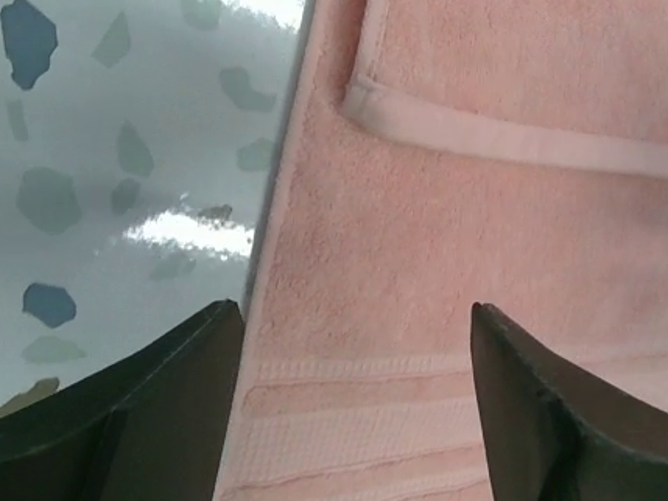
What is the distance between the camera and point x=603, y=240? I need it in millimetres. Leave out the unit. 285
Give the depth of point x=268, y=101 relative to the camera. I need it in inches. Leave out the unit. 7.4
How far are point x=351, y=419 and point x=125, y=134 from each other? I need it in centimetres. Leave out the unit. 14.5
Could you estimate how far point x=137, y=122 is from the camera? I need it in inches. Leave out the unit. 6.9
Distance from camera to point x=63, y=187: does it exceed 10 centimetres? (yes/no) Yes
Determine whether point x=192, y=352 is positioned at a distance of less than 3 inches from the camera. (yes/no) No
